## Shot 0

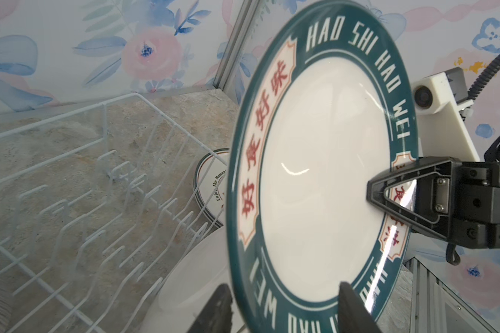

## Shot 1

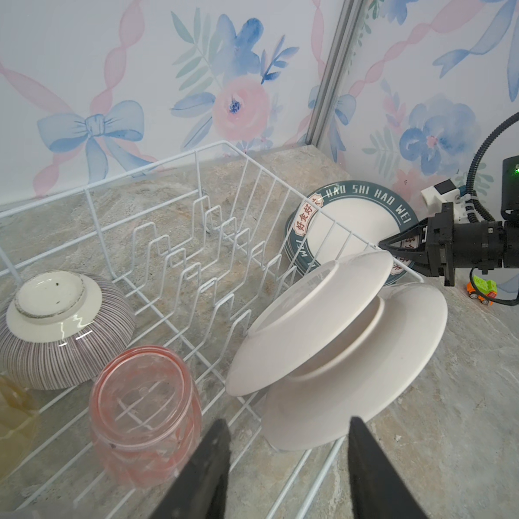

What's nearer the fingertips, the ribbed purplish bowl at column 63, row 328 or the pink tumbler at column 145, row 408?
the pink tumbler
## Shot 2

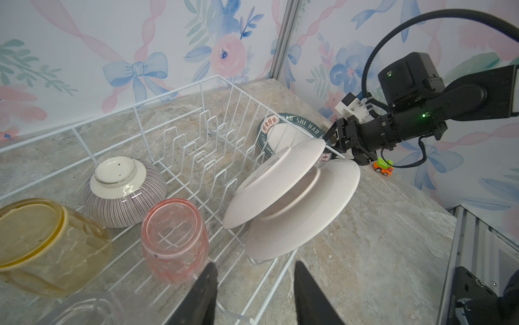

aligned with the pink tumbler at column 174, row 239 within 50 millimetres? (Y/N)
N
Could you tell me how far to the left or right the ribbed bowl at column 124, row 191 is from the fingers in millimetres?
left by 180 millimetres
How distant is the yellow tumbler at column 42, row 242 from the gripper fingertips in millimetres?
~212 millimetres
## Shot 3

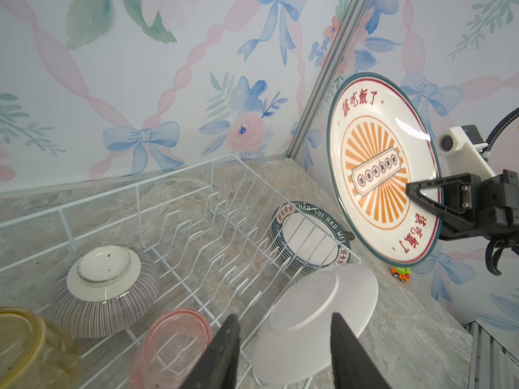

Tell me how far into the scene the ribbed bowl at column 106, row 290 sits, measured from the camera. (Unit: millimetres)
~245 millimetres
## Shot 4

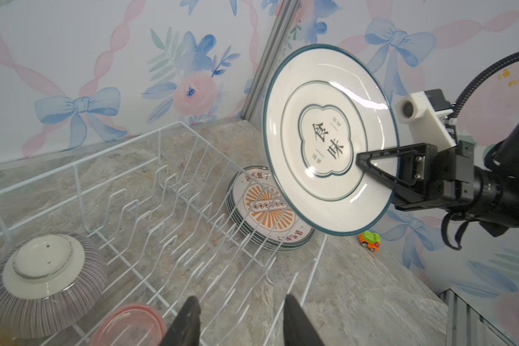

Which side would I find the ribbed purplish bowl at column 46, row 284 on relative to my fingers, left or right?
left
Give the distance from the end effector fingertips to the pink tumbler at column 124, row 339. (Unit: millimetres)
~170 millimetres
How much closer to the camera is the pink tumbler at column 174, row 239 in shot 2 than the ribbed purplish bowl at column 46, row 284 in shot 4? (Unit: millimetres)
44 millimetres
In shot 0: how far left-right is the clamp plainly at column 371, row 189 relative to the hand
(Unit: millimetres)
right by 71 millimetres
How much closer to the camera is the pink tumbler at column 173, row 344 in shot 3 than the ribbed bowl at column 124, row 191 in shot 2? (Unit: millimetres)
48 millimetres
